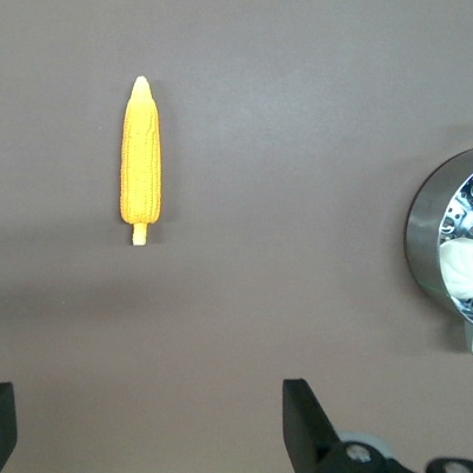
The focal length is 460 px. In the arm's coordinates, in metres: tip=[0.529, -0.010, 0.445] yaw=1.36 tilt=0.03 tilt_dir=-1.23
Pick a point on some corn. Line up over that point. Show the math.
Corn: pixel (139, 168)
Where the gripper would land: (176, 221)
Offset right in the image ≈ -0.044 m
Offset up in the image ≈ 0.071 m
Image right, in the arm's axes = (cos(yaw), sin(yaw)) = (cos(1.36), sin(1.36)) = (0.209, 0.978)
Image up, in the arm's axes = (-sin(yaw), cos(yaw)) = (-0.978, 0.209)
Move = offset right * image right + offset up * image up = -0.044 * (0.209, 0.978) + 0.071 * (-0.978, 0.209) = (-0.079, -0.028) m
Goal = tip + move = (0.529, -0.010) + (-0.079, -0.028) = (0.450, -0.038) m
Length of the move = sqrt((-0.079)^2 + (-0.028)^2) = 0.084 m
Lined up to begin with (within 0.02 m)? 0.084 >= 0.02, so no
